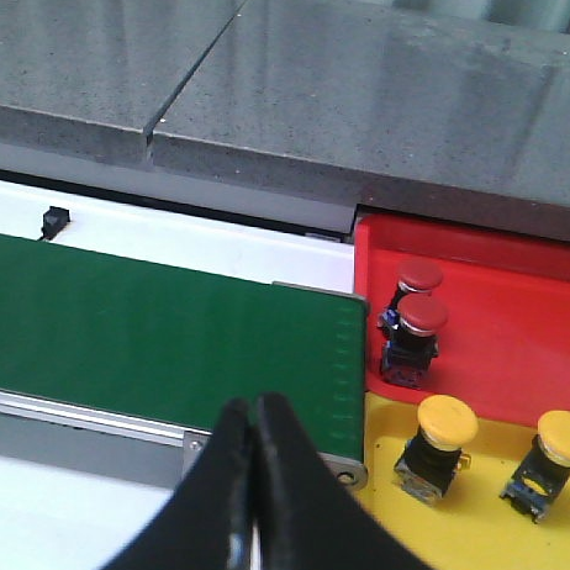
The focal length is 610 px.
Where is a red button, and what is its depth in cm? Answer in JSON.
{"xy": [422, 311], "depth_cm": 46.3}
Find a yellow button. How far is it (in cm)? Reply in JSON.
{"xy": [447, 421], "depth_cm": 38.3}
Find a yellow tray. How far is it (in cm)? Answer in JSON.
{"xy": [474, 539], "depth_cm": 40.4}
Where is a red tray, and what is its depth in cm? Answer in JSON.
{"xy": [545, 332], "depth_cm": 57.1}
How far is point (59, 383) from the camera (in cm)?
38.6
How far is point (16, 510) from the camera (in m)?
0.39
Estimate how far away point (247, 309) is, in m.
0.46
